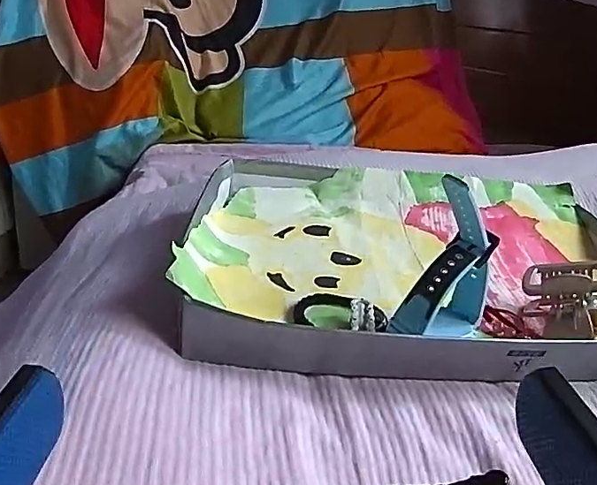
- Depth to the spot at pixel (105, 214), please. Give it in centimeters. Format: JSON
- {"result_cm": 56.4}
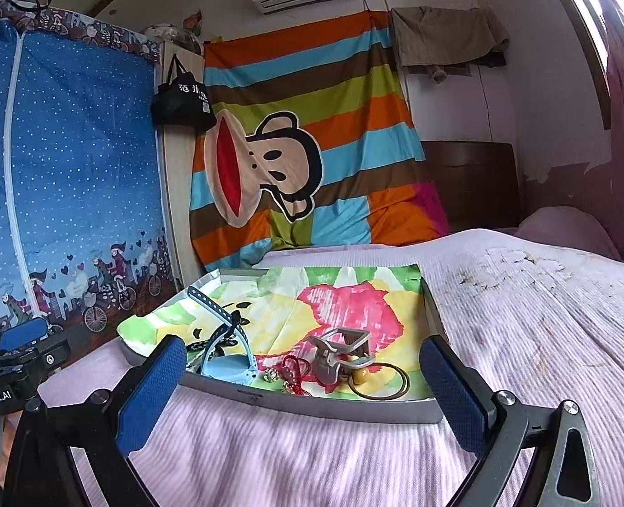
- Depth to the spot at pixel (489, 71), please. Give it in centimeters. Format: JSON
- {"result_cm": 125.1}
